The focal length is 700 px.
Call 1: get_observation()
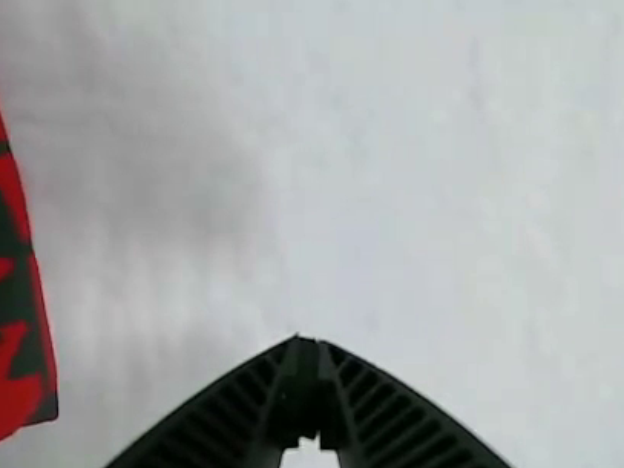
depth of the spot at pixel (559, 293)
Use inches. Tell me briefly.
Around 5.9 inches.
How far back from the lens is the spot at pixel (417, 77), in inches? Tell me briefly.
Looks like 5.2 inches.
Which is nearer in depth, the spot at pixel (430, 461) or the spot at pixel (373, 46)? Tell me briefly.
The spot at pixel (430, 461) is closer to the camera.
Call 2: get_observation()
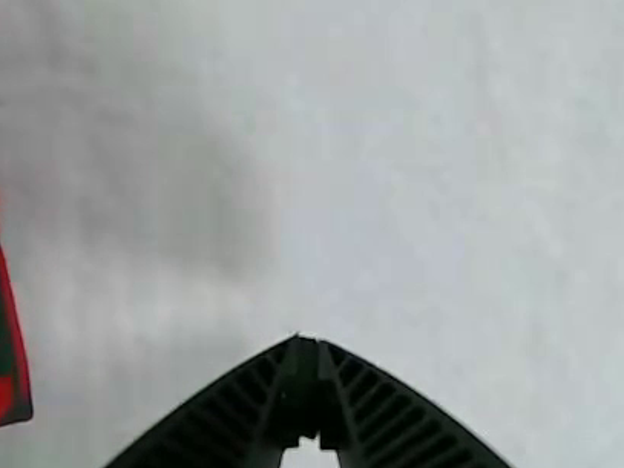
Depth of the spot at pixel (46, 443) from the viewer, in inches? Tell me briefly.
The spot at pixel (46, 443) sits about 6.0 inches away.
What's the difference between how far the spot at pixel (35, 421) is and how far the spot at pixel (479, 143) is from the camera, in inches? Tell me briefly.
The spot at pixel (35, 421) sits 0.9 inches further back.
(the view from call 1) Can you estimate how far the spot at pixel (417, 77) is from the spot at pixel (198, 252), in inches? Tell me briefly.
About 2.2 inches apart.
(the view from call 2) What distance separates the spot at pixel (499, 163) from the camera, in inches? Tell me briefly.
5.1 inches.
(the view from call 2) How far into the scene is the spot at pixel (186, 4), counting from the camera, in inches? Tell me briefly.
About 4.7 inches.
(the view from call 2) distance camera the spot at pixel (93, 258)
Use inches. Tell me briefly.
5.4 inches, roughly.
